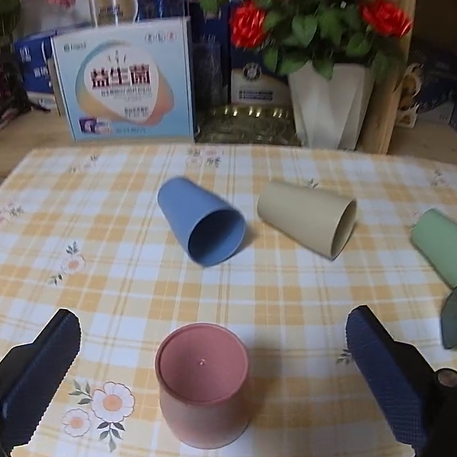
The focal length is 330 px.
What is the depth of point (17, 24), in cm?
74.3
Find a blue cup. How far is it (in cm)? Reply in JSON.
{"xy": [187, 215], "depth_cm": 33.4}
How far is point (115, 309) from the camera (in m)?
0.32
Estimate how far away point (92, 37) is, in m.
0.53
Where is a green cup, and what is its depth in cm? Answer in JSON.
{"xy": [456, 251], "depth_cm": 29.1}
